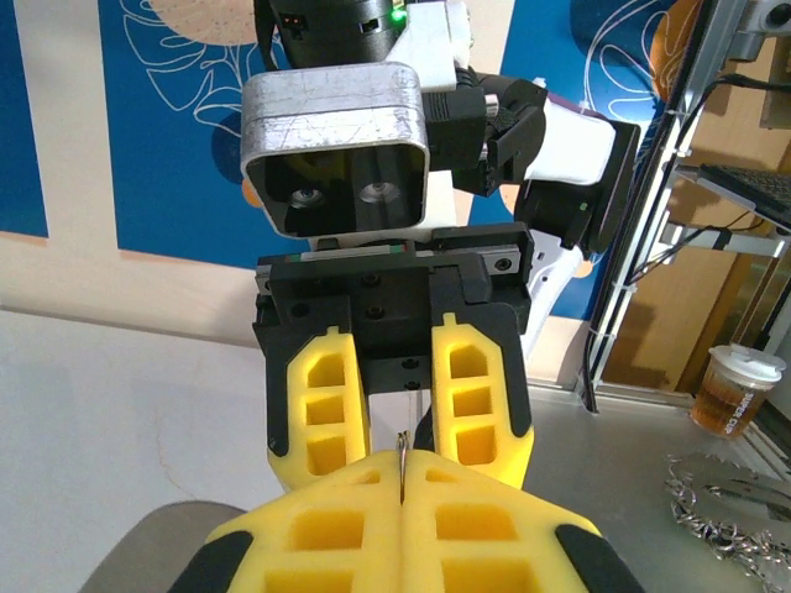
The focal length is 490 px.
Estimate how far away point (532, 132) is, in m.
0.261
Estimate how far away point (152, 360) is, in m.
0.729
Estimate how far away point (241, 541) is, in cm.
6.2
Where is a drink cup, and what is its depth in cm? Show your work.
Location: (738, 387)
Opposite edges: (722, 435), (750, 348)
Span in pixels = sqrt((750 - 722)^2 + (435 - 348)^2) = 91 px
Physical span ≈ 14.5 cm
Distance = focal length * physical span / span in pixels = 490 * 14.5 / 91 = 78.1 cm
